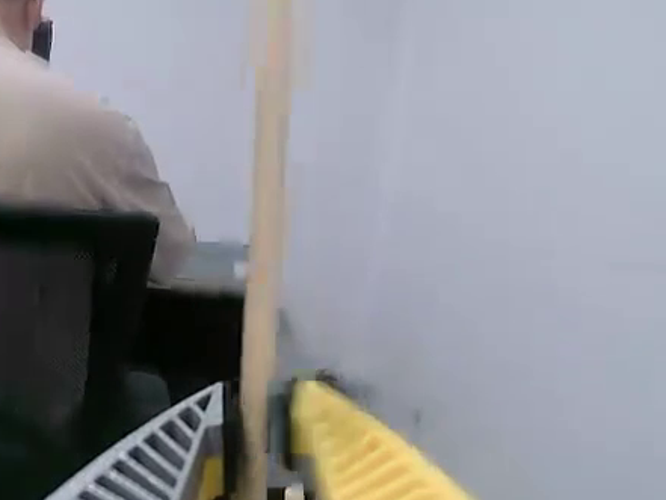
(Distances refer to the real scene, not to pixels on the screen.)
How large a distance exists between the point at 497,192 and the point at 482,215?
0.045 metres

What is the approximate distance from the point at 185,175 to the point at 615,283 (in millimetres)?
928

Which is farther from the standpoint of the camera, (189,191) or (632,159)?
(189,191)

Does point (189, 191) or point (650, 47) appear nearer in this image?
point (650, 47)

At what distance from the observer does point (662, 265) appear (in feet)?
2.841

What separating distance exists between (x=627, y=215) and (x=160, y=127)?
3.184ft

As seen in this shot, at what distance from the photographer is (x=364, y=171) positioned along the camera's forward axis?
57.91 inches

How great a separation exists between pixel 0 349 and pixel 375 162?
1.020 m

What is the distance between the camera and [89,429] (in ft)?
1.942

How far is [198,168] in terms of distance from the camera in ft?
4.970

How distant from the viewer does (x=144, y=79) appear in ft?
4.836

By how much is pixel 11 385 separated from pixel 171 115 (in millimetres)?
1030

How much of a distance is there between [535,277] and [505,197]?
146 millimetres

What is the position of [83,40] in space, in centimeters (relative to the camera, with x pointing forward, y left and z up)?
(142.5, 52.3, 44.1)

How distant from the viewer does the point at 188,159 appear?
1508 millimetres

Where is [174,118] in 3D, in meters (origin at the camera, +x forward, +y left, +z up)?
(1.499, 0.349, 0.289)

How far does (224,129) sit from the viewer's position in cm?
152.9

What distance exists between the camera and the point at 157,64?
4.864ft

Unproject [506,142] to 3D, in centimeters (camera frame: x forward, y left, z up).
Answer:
(113.1, -27.5, 17.0)

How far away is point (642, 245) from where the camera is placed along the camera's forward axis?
2.929 feet
